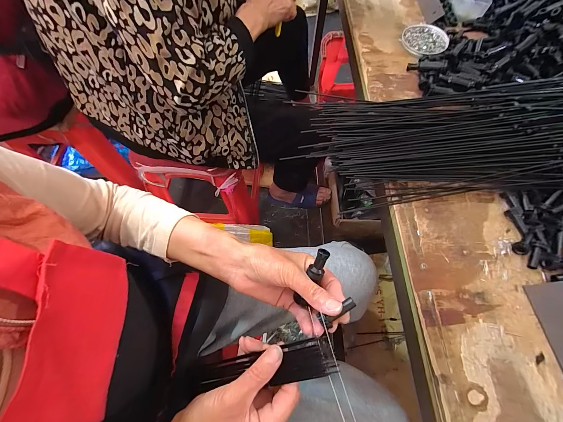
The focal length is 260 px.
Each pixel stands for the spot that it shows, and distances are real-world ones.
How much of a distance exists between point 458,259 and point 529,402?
16.5cm

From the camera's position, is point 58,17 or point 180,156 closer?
point 58,17

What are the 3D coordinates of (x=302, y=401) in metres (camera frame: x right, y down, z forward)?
(0.029, 0.268, 0.360)

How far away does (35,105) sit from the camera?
0.630 meters

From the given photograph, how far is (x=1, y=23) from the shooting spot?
54.2 cm

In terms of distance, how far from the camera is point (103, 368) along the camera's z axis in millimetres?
211

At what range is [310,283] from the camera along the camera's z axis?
10.22 inches

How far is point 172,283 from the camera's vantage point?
41.1 cm

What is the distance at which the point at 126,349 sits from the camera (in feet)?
0.958

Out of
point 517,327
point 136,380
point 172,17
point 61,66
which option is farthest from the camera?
point 61,66

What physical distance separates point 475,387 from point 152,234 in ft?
1.381

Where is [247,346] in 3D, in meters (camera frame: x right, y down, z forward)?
(-0.037, 0.146, 0.278)

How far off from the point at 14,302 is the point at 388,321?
105.9 cm

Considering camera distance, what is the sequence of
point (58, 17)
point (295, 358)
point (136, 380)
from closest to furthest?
point (295, 358) < point (136, 380) < point (58, 17)

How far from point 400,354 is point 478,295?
74.5 cm

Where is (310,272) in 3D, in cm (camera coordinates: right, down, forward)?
(3.1, 6.6, 27.6)

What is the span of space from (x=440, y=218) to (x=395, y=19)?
0.468m

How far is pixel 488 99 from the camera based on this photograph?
445 mm

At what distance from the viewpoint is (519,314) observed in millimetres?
324

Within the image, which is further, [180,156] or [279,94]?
[279,94]

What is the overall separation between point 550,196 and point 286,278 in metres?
0.409

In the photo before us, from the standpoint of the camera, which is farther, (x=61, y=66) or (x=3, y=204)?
(x=61, y=66)

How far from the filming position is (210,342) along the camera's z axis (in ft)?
1.382
